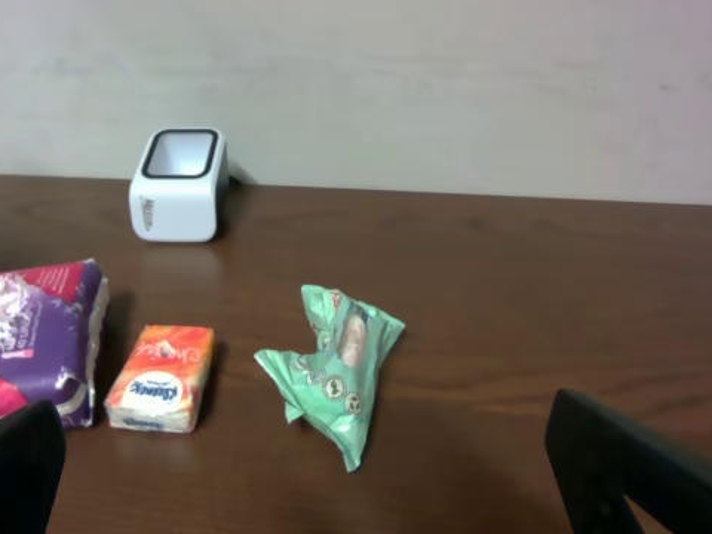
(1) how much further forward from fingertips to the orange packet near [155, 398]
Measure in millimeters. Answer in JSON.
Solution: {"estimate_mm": 152}
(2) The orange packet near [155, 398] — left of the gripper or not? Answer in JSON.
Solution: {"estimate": true}
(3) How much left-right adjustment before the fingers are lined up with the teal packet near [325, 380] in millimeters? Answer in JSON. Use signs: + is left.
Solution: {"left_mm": -16}
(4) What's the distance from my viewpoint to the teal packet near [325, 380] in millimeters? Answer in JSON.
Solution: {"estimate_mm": 277}
